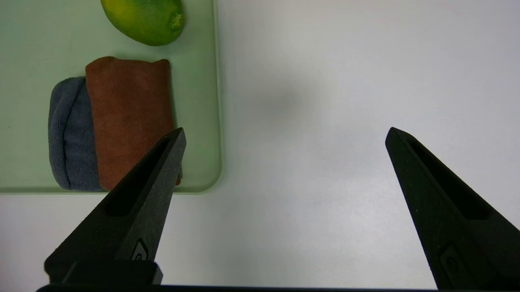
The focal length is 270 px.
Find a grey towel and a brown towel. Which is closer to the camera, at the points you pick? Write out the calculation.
Grey towel: pixel (71, 128), depth ~ 28.6 cm
Brown towel: pixel (127, 82), depth ~ 26.0 cm
Compare the depths: 26.0 < 28.6
Closer: brown towel
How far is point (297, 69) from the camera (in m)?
0.288
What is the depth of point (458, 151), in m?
0.269
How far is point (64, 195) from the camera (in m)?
0.332
